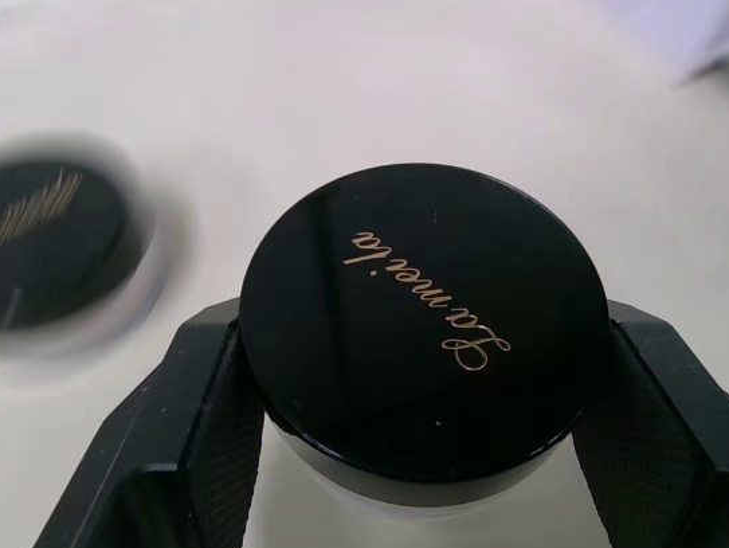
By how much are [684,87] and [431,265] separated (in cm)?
18.3

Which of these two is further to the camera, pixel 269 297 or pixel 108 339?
pixel 108 339

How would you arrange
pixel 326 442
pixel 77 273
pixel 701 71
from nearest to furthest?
pixel 326 442
pixel 77 273
pixel 701 71

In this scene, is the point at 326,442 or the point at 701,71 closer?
the point at 326,442

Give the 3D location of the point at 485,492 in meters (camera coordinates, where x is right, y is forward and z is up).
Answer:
(0.016, 0.070, -0.029)

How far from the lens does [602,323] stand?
7.4 centimetres

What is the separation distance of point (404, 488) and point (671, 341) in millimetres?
42

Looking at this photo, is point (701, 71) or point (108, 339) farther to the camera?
point (701, 71)

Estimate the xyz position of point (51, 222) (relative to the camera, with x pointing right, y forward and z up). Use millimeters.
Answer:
(-72, 121, 12)

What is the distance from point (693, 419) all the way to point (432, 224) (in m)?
0.042

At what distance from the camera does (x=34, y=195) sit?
125 millimetres

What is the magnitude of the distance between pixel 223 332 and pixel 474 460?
1.51 inches

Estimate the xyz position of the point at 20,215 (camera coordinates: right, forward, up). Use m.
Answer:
(-0.080, 0.121, 0.014)

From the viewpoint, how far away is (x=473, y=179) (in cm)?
8.6

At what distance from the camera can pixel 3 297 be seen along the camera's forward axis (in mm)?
109

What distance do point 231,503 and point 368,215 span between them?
1.79 inches

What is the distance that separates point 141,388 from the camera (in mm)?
66

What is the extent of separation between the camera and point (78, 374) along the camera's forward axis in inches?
4.85

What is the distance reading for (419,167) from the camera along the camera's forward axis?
0.088m

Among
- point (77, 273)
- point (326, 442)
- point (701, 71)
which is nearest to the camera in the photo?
point (326, 442)

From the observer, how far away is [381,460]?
6.3cm

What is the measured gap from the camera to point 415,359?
7.0 cm

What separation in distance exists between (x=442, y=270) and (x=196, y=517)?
0.147 feet
